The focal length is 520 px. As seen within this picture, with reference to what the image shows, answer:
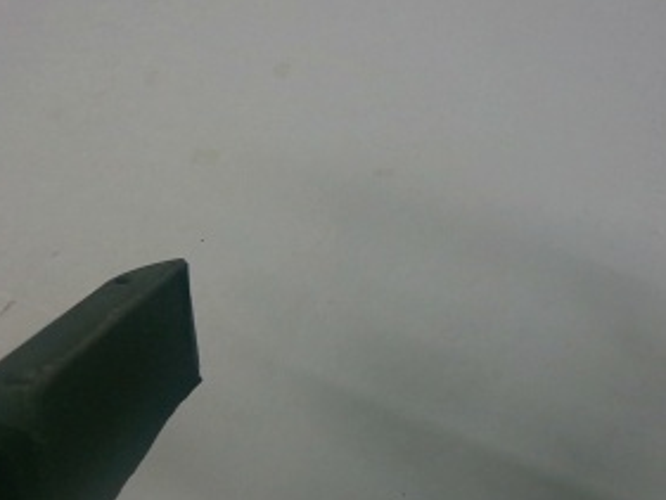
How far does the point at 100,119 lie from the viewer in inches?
7.47

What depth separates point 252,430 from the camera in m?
0.130

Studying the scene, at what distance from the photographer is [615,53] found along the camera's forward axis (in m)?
0.169

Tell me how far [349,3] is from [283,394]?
5.91 inches

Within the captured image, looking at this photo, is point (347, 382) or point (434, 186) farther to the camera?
point (434, 186)

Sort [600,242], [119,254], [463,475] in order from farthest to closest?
[119,254] → [600,242] → [463,475]

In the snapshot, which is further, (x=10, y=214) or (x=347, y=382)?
(x=10, y=214)

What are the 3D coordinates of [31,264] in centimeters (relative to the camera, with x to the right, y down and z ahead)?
(-8.9, 0.4, 16.4)

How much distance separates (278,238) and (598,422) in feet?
0.323

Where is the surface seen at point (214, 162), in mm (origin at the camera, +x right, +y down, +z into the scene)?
(-38, -29, 172)

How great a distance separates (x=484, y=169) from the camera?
15.5cm

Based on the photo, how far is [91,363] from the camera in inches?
2.61

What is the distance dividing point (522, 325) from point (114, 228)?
0.124 m

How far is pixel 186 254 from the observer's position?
15.7 cm

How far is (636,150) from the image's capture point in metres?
0.149

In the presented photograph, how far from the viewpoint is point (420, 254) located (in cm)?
14.5

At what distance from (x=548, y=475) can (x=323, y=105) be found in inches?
5.13

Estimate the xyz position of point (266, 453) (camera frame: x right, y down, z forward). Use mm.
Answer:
(-15, 49, 127)

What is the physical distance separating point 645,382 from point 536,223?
0.166 ft

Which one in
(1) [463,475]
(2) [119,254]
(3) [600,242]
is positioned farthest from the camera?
(2) [119,254]

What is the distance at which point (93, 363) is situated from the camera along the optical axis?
0.218ft

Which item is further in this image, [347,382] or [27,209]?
[27,209]
